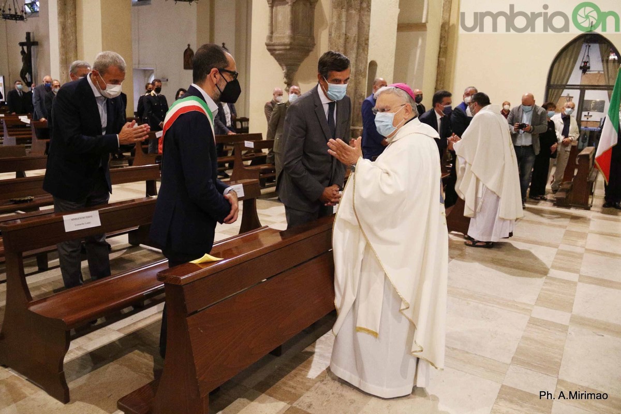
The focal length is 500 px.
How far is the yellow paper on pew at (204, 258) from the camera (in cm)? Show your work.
Edges: (189, 262), (221, 257)
Real size ≈ 14.3 cm
Size in pixels = √((221 - 189)² + (262 - 257)²) = 32 px
Distance = focal length × real size / size in pixels = 500 × 14.3 / 32 = 223.4 cm
